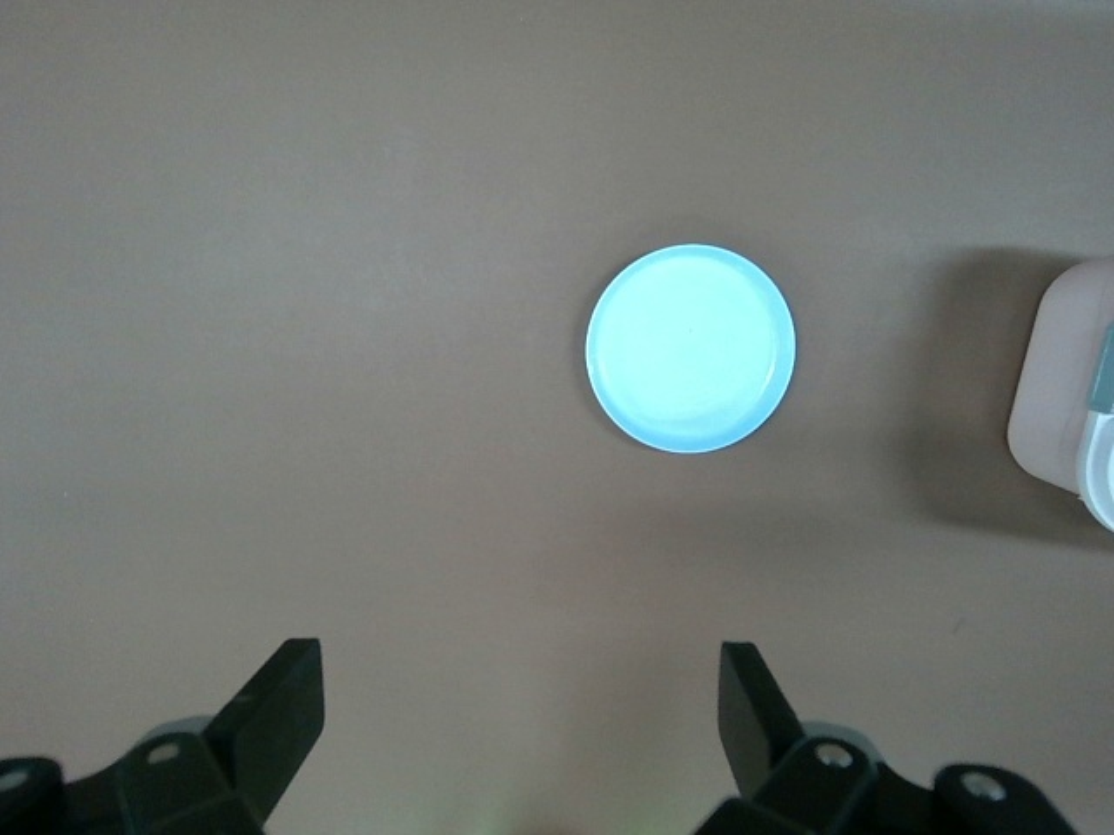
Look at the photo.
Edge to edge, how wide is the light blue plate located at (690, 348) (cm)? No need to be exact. Around 19 cm.
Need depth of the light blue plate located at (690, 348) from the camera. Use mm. Around 617 mm.
